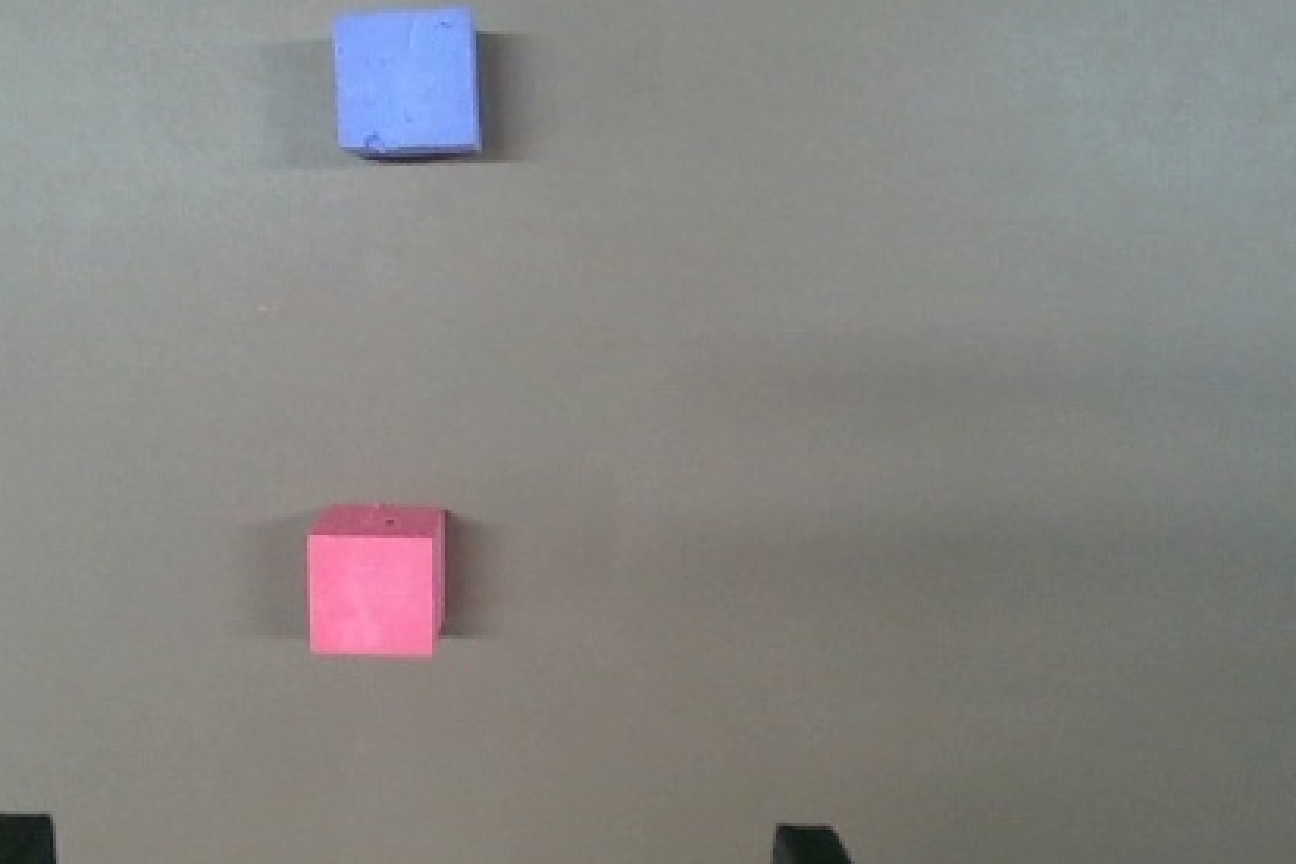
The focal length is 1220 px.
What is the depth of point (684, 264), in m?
0.604
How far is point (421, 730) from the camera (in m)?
0.649
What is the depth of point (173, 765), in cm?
65.7
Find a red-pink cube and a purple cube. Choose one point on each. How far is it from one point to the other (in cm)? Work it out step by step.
Red-pink cube: at (377, 583), depth ≈ 57.6 cm
Purple cube: at (405, 89), depth ≈ 54.2 cm
Difference across the image ≈ 22.5 cm
Depth difference = 57.6 - 54.2 = 3.4 cm
Distance = √(difference across the image² + depth difference²) = √(22.5² + 3.4²) = 22.8 cm
